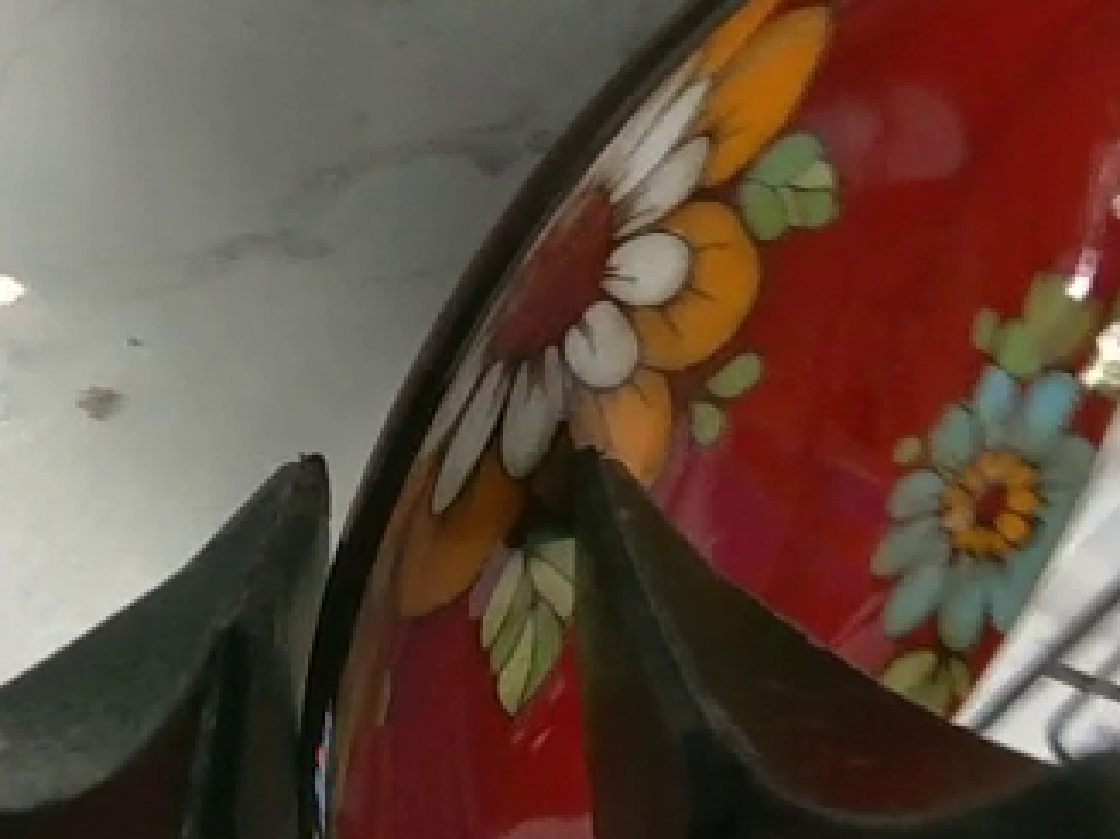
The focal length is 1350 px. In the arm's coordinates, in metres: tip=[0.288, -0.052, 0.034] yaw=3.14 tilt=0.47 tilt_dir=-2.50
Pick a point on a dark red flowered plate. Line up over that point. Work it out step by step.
Dark red flowered plate: at (830, 265)
Spot straight below the gripper: (450, 487)
Offset right in the picture ≈ 0.059 m
Offset up in the picture ≈ 0.007 m
Picture right, in the arm's axes = (cos(yaw), sin(yaw)) = (cos(3.14), sin(3.14)) = (-1.000, 0.002)
Picture up, in the arm's axes = (-sin(yaw), cos(yaw)) = (-0.002, -1.000)
Move = offset right × picture right + offset up × picture up = 0.059 × (-1.000, 0.002) + 0.007 × (-0.002, -1.000) = (-0.059, -0.007) m
Goal = tip + move = (0.288, -0.052) + (-0.059, -0.007) = (0.229, -0.059) m
Distance to move = √((-0.059)² + (-0.007)²) = 0.059 m
Lined up before moving (within 0.02 m)? 0.059 ≥ 0.02, so no
